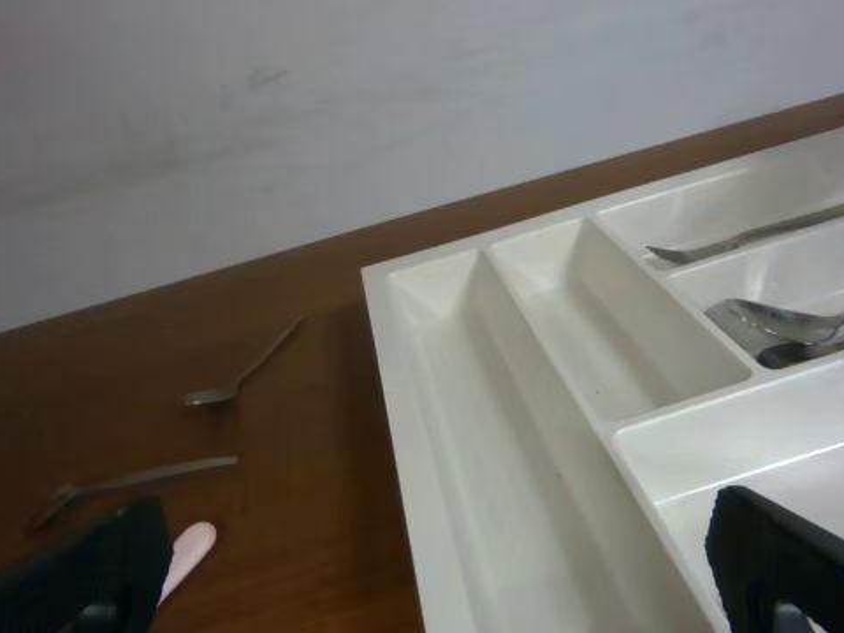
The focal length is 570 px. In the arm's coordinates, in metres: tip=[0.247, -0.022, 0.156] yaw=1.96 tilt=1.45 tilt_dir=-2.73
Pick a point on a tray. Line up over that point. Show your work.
Tray: pixel (584, 407)
Going straight down, the gripper lands: below the image
Offset right in the image ≈ 0.044 m
Offset up in the image ≈ 0.139 m
Image right, in the arm's axes = (cos(yaw), sin(yaw)) = (cos(1.96), sin(1.96)) = (-0.379, 0.925)
Image up, in the arm's axes = (-sin(yaw), cos(yaw)) = (-0.925, -0.379)
Move = offset right × image right + offset up × image up = 0.044 × (-0.379, 0.925) + 0.139 × (-0.925, -0.379) = (-0.145, -0.012) m
Target = tip + move = (0.247, -0.022) + (-0.145, -0.012) = (0.102, -0.034) m
Distance to move = √((-0.145)² + (-0.012)²) = 0.145 m
Lined up before the move (within 0.02 m)? 0.145 ≥ 0.02, so no
